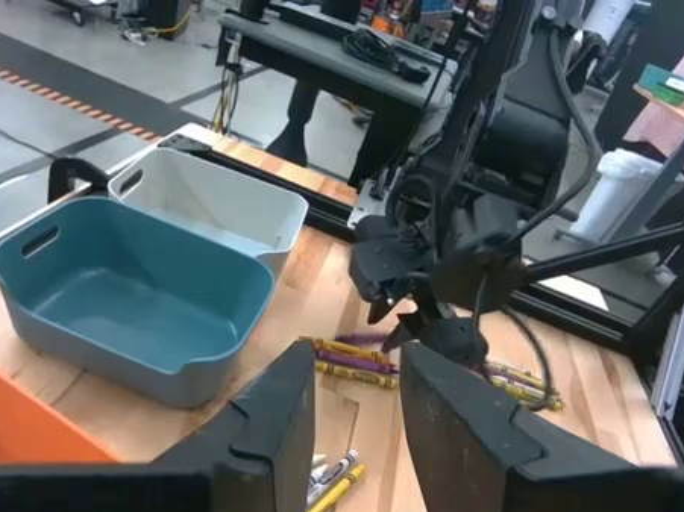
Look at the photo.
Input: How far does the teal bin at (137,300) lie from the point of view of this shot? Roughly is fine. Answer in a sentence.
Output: In this image, the depth of the teal bin at (137,300) is roughly 48 cm.
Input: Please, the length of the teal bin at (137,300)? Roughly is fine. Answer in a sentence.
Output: The longest measurement of the teal bin at (137,300) is around 22 cm.
